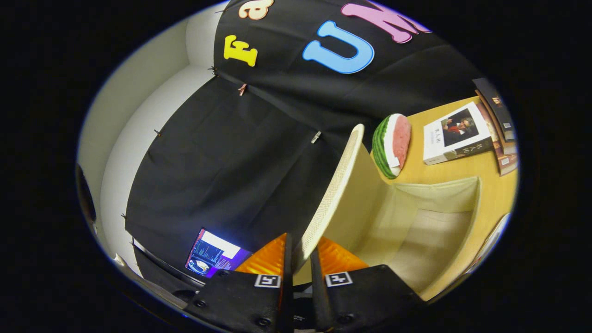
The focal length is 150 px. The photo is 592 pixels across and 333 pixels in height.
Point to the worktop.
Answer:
[490,178]

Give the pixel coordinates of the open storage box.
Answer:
[432, 231]

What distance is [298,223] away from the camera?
1.046 metres

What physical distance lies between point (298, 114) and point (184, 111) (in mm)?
958

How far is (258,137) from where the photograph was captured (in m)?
1.014

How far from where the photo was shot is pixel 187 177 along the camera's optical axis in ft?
2.852

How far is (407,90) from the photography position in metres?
0.466

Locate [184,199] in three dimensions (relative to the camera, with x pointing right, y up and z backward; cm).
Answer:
(-83.9, -22.6, -85.0)

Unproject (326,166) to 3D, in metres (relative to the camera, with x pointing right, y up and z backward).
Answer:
(0.197, 0.053, -1.126)

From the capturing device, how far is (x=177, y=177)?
845mm

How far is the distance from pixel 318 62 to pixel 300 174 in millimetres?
836

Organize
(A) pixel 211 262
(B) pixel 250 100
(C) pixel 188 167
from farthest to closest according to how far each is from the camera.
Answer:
(B) pixel 250 100
(C) pixel 188 167
(A) pixel 211 262

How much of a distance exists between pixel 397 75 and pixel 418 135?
1.074 feet

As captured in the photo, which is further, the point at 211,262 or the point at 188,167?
the point at 188,167

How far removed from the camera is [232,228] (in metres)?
0.918

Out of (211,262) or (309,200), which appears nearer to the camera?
(211,262)

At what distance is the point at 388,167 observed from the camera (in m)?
0.523

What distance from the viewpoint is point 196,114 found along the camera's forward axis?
904mm

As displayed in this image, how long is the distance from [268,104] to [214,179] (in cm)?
74.7
